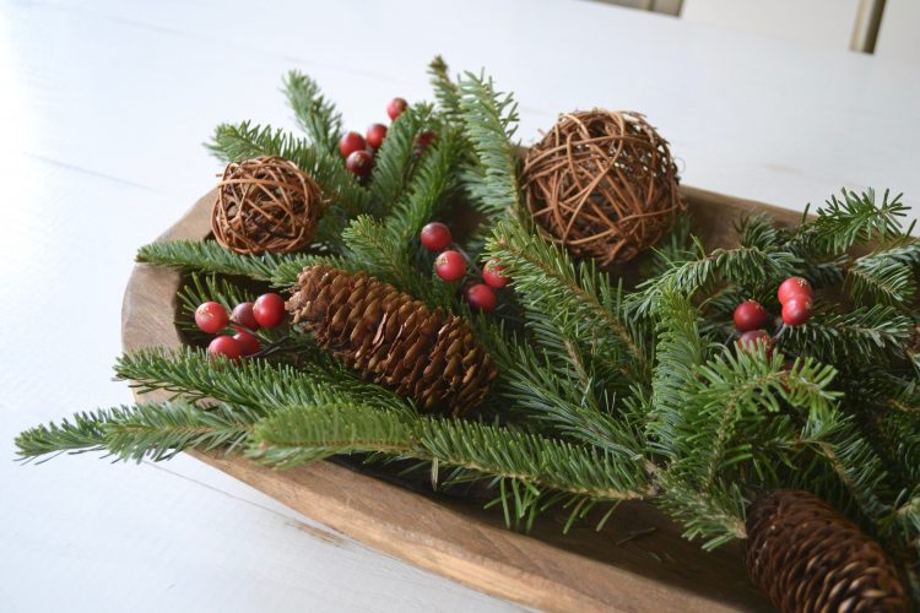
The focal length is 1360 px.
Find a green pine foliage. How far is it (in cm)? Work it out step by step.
Pixel: (491, 145)
Edge pixels: (480, 75), (502, 217)
Size in pixels = sqrt((502 - 480)^2 + (217 - 75)^2) = 144 px
True size ≈ 9.1 cm
Depth = focal length * true size / size in pixels = 1360 * 9.1 / 144 = 85.9 cm
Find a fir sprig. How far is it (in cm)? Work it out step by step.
Pixel: (455, 449)
Edge pixels: (260, 423), (647, 493)
Size in pixels = sqrt((647 - 260)^2 + (493 - 423)^2) = 393 px
True size ≈ 20.4 cm
Depth = focal length * true size / size in pixels = 1360 * 20.4 / 393 = 70.6 cm
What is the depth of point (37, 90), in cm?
116.9
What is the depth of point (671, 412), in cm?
70.9
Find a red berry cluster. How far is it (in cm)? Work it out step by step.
Pixel: (374, 141)
Edge pixels: (345, 159), (431, 131)
Size in pixels = sqrt((431 - 345)^2 + (159 - 131)^2) = 90 px
True size ≈ 6.3 cm
Depth = focal length * true size / size in pixels = 1360 * 6.3 / 90 = 95.2 cm
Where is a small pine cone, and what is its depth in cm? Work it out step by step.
Pixel: (393, 338)
Edge pixels: (297, 285), (486, 390)
Size in pixels = sqrt((486 - 297)^2 + (390 - 285)^2) = 216 px
True size ≈ 12.0 cm
Depth = focal length * true size / size in pixels = 1360 * 12.0 / 216 = 75.6 cm
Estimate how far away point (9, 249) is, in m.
0.98
